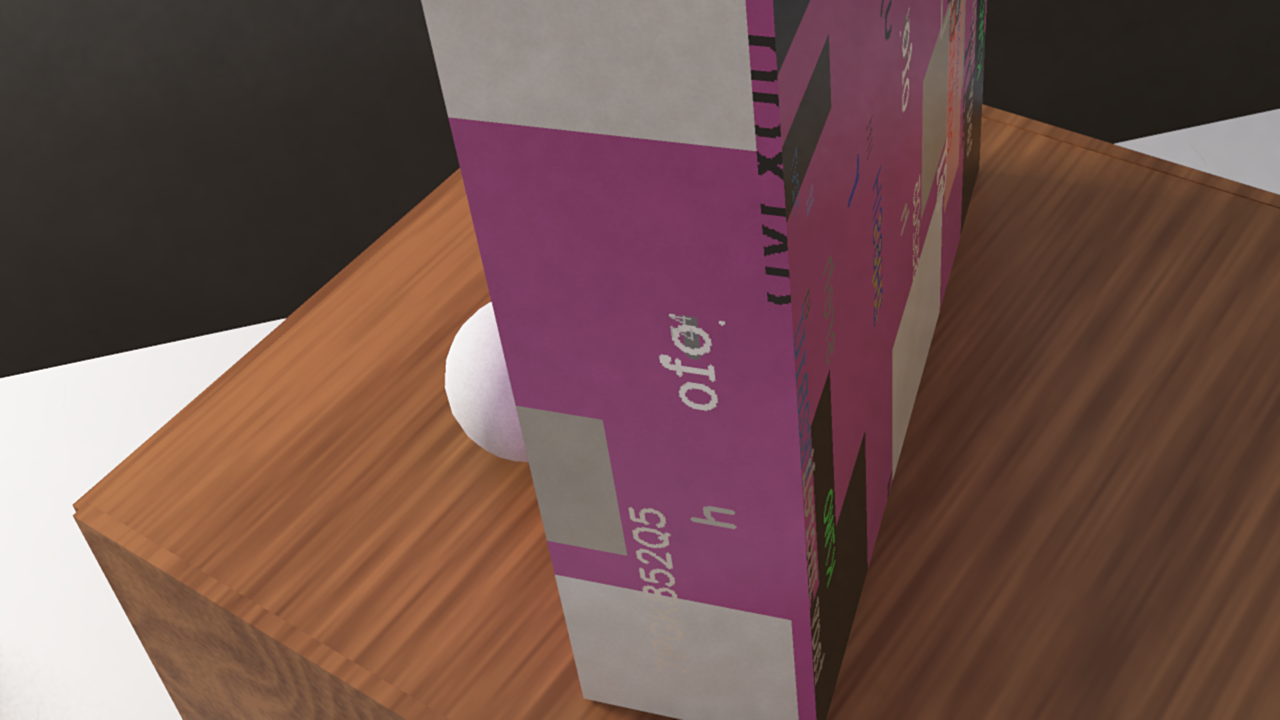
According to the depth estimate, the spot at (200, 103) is 106 cm from the camera.
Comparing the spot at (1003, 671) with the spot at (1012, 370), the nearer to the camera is the spot at (1003, 671).
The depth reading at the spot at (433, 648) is 39 cm.
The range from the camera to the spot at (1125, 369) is 43 cm.
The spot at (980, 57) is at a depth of 46 cm.
